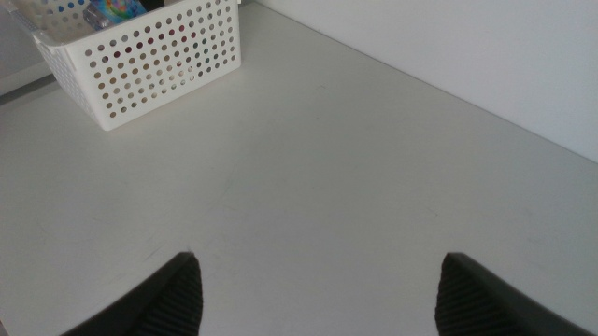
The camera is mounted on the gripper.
Question: Calculate the distance from the spot at (276,306) to the dustbin at (160,56). No need to be exact.
Answer: Estimated: 36 cm.

Question: Calculate the distance from the spot at (39,68) to the spot at (427,38). No need to be exact.
Answer: Estimated: 62 cm.

Question: Calculate the distance from the spot at (296,155) to the spot at (18,137). No need to be exact.
Answer: Estimated: 39 cm.

Question: Calculate the distance from the spot at (48,303) to the spot at (183,191). No need to be exact.
Answer: Estimated: 18 cm.

Question: How far from the camera would you say the dustbin at (160,56) is? No need to be exact.
Answer: Roughly 57 cm from the viewpoint.

